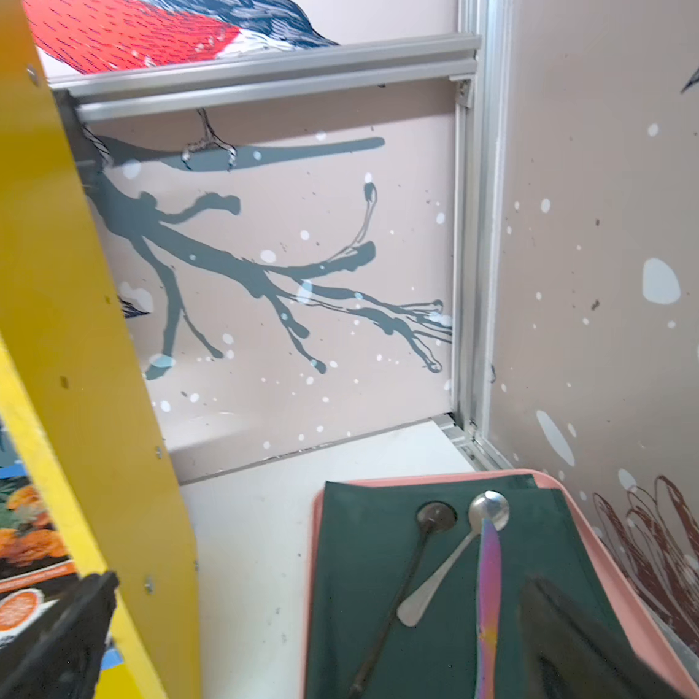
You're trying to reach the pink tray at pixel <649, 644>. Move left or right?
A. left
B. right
B.
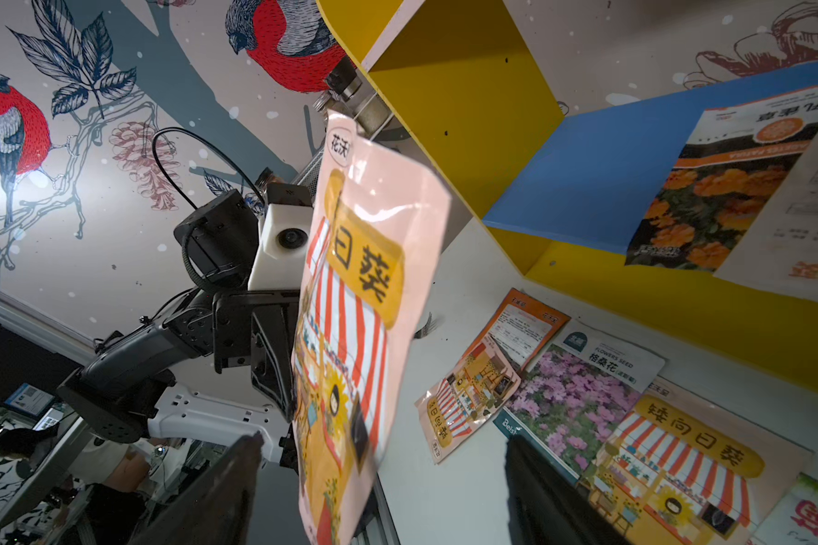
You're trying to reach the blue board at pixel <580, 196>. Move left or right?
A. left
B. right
B.
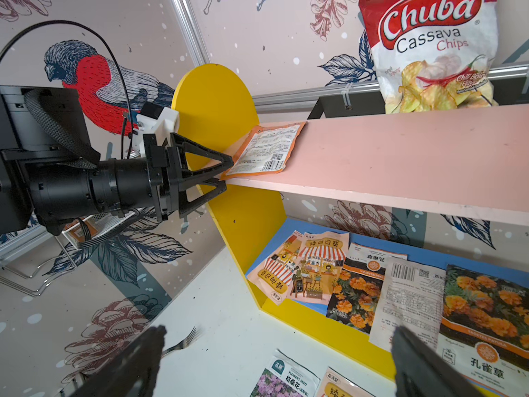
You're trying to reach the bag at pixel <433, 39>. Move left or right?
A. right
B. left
A.
